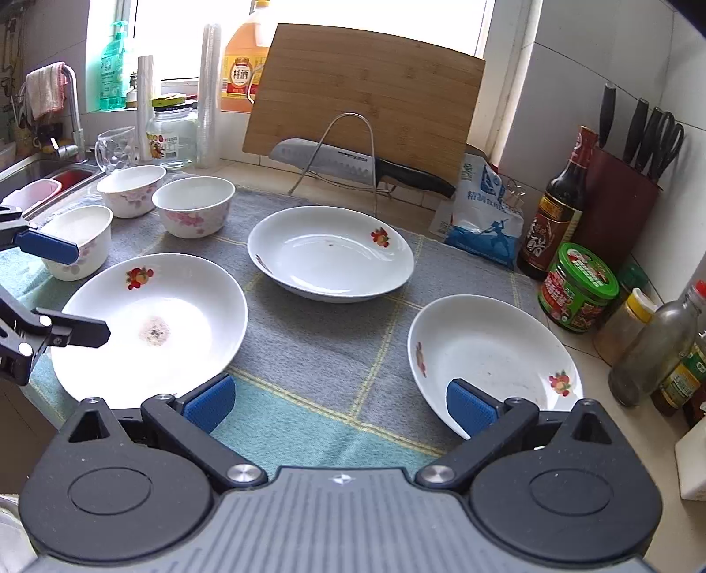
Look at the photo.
How much farther off is point (x=211, y=84) than point (x=238, y=247) (centimetres)? Just the number.
=> 9.4
Point (x=400, y=446) is how far from the camera (centimetres)? Just the number.
=> 22.6
Along the viewing direction, how far away is point (x=552, y=143) (centimetres)? Just the number.
=> 40.7
Please tell me the depth of point (x=535, y=360) as seen from the camera. Measure in centimetres. Just the number.
=> 29.5
Depth to point (x=111, y=139), please. Measure in centimetres. Just the number.
=> 43.7
Could you estimate how far point (x=339, y=258) is from the camera (centimetres)? Just the number.
=> 38.3
What's the spatial distance between point (x=552, y=143) and point (x=400, y=446) (centimetres)? Just the number.
=> 50.7
